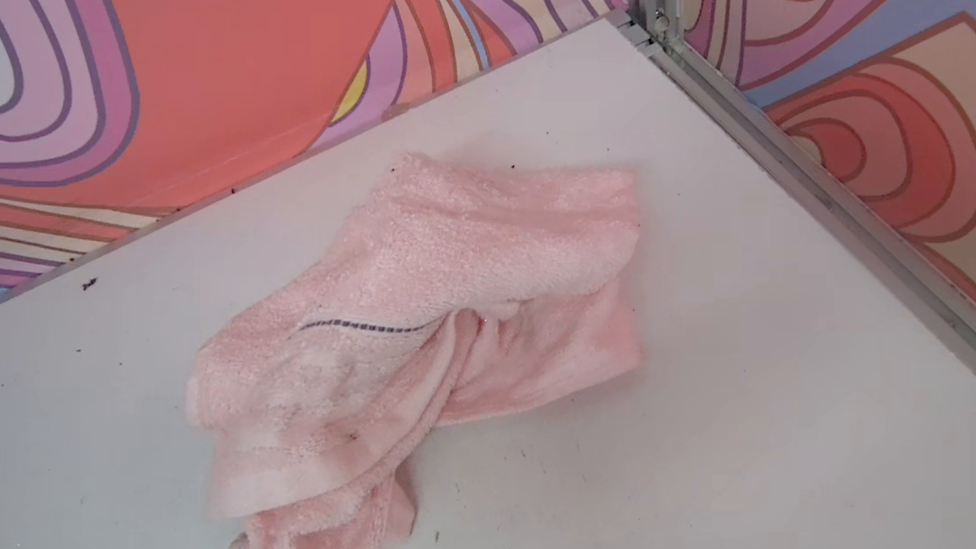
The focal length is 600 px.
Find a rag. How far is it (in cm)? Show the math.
Pixel: (445, 326)
Opposite edges: (219, 515), (625, 172)
Apparent size = √((625 - 219)² + (515 - 172)²) = 531 px
Real size ≈ 24.4 cm
Depth = focal length · real size / apparent size = 600 · 24.4 / 531 = 27.6 cm
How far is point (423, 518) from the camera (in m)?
0.282
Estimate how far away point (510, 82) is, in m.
0.449
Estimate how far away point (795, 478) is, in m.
0.262
